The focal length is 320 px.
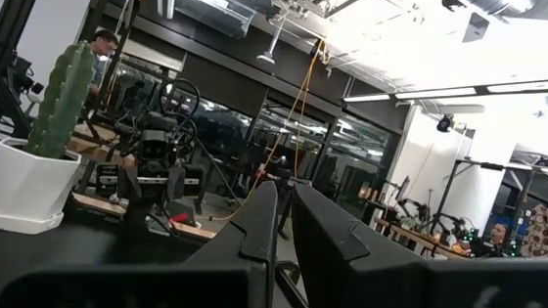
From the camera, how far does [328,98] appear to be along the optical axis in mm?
5101

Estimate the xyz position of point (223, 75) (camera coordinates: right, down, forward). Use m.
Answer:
(-0.731, -1.132, 4.550)

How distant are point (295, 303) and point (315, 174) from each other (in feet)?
14.63

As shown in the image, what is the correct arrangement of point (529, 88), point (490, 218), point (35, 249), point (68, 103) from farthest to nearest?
point (490, 218) → point (529, 88) → point (68, 103) → point (35, 249)

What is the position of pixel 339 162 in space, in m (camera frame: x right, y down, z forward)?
(1.045, 0.137, 5.216)

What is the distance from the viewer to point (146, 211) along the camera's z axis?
712 mm

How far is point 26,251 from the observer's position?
1.564ft

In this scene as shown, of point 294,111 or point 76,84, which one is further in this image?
point 294,111

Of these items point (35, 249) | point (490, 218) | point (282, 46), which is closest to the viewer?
point (35, 249)

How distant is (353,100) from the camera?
5117 millimetres

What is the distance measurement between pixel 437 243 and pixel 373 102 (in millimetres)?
2755

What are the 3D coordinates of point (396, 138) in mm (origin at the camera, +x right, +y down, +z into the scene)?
(2055, -267, 5425)

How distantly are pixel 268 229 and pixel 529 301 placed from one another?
0.152 ft

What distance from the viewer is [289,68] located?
191.62 inches

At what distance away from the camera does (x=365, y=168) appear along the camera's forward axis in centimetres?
535.9

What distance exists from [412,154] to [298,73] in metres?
2.09

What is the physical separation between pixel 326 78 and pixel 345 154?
1269 millimetres

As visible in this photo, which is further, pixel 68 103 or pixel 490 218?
pixel 490 218

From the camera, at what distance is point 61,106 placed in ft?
1.78

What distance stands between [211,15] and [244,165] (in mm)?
2151

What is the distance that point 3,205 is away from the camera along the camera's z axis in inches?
19.98

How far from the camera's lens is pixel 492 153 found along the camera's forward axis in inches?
161.21

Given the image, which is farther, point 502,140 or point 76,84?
point 502,140
